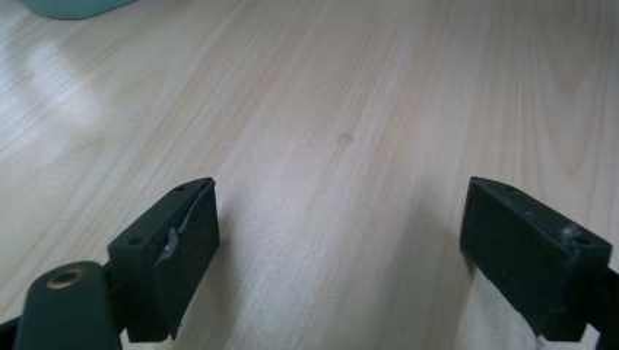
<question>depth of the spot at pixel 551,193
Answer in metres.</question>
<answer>About 0.112 metres from the camera.</answer>
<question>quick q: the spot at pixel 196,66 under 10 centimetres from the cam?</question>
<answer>No.</answer>
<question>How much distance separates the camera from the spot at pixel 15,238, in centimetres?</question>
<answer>I'd say 10.4 centimetres.</answer>
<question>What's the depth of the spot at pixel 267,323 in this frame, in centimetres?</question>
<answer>Depth: 9.3 centimetres.</answer>
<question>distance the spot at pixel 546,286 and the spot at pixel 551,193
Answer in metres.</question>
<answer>Somewhere around 0.064 metres.</answer>
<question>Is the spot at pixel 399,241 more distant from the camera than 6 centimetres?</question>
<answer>Yes.</answer>
